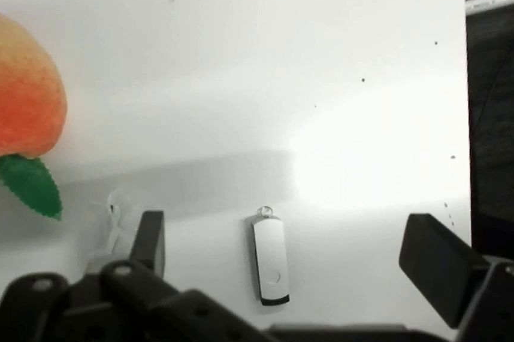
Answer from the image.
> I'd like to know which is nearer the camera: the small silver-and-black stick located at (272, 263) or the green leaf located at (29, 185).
The green leaf
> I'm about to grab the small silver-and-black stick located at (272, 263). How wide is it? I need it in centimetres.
2.0 centimetres
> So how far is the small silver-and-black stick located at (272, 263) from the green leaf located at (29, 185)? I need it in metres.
0.145 metres
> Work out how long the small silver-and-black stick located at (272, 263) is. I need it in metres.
0.061 metres
